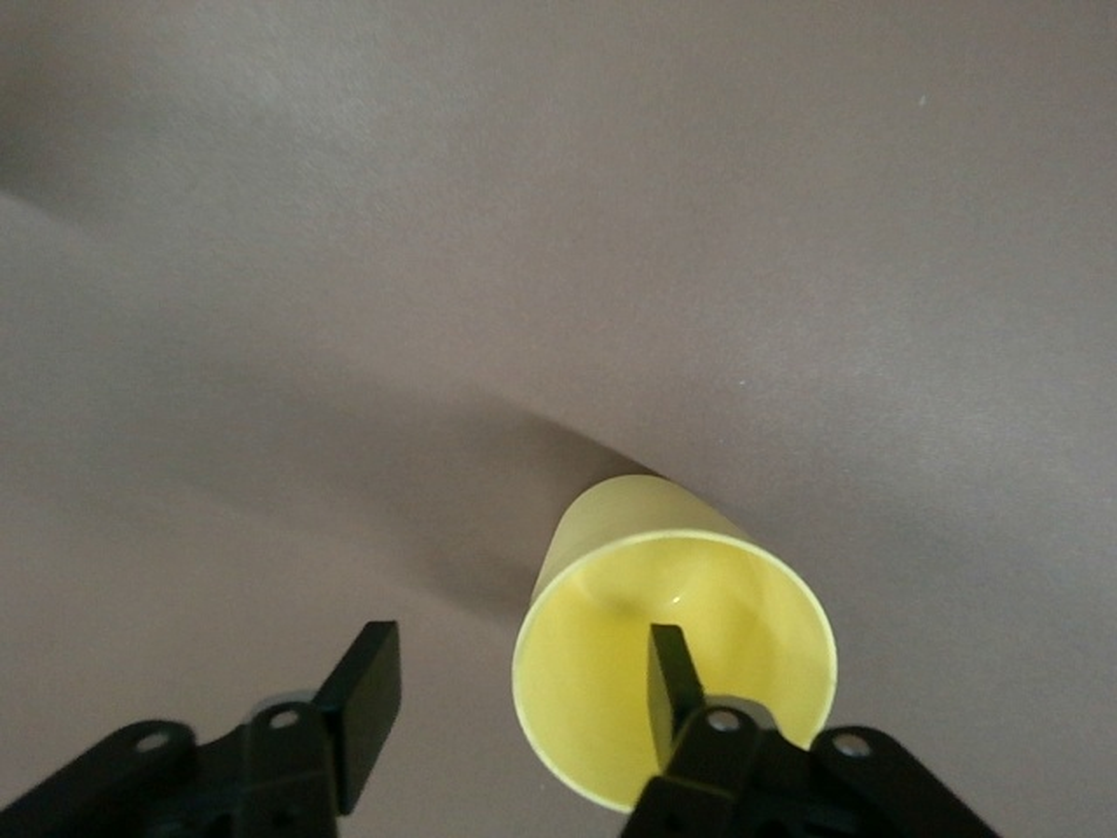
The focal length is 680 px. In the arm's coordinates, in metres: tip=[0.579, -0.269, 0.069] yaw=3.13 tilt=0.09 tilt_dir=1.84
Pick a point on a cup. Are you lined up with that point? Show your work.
Cup: at (580, 627)
Going straight down, the gripper lands at: (521, 682)
Error right in the image ~ 0.016 m
Error up in the image ~ -0.012 m (as if seen from straight overhead; perspective puts the point's pixel above the landing spot)
Image right, in the arm's axes = (cos(yaw), sin(yaw)) = (cos(3.13), sin(3.13)) = (-1.000, 0.012)
Image up, in the arm's axes = (-sin(yaw), cos(yaw)) = (-0.012, -1.000)
Move = error right * image right + error up * image up = 0.016 * (-1.000, 0.012) + (-0.012) * (-0.012, -1.000) = (-0.016, 0.012) m
Goal = tip + move = (0.579, -0.269) + (-0.016, 0.012) = (0.563, -0.257) m
Length of the move = sqrt((-0.016)**2 + 0.012**2) = 0.02000 m
Lined up (within 0.02 m)? 0.02000 >= 0.02, so no
